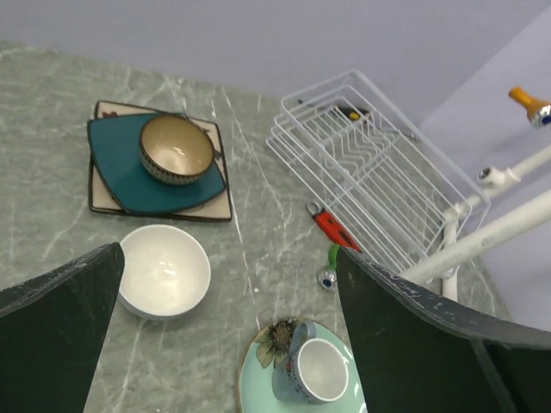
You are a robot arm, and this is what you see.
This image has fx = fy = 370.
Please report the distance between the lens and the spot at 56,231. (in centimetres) Seen from the camera, the spot at 56,231 lies at a depth of 45.6 centimetres.
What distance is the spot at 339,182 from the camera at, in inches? The camera sees the spot at 339,182 at a depth of 30.9 inches.
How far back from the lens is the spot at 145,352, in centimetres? Relative to the camera, the spot at 145,352 sits at a depth of 43.3 centimetres.
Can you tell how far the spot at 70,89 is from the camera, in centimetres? Measured from the camera, the spot at 70,89 is 58.6 centimetres away.
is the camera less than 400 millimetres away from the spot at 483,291 No.
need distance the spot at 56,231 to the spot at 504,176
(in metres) The segment joining the spot at 56,231 and the spot at 504,176 has a length of 0.805 metres.
